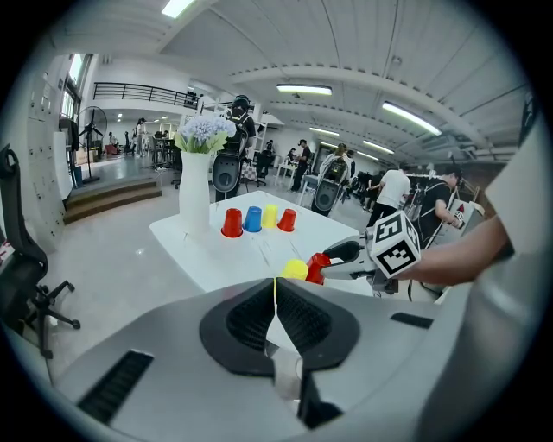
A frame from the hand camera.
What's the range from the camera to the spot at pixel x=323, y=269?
I'd estimate 26.2 centimetres.
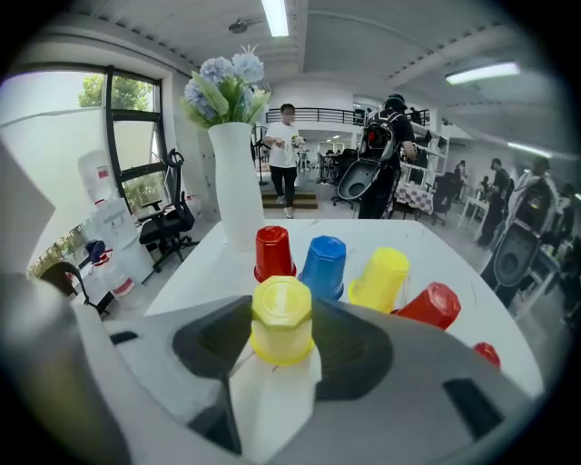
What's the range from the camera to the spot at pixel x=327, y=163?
I'd estimate 359.4 centimetres.
